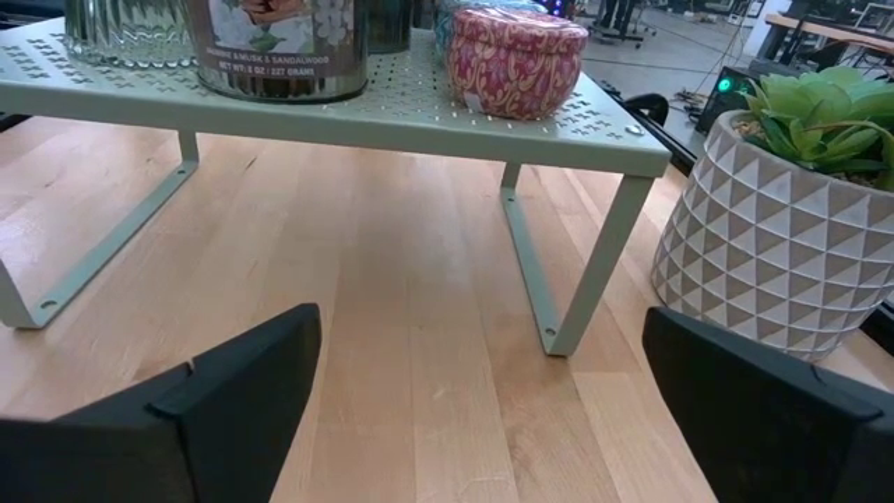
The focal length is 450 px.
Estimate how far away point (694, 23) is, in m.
4.25
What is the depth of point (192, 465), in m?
0.06
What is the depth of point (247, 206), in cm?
36.2
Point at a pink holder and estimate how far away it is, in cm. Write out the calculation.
Position in the image: (513, 57)
Edge pixels: (449, 53), (577, 74)
Span in the image = sqrt((577 - 449)^2 + (74 - 53)^2) = 130 px
True span: about 5.7 cm
Depth = focal length * true span / span in the image = 450 * 5.7 / 130 = 19.7 cm
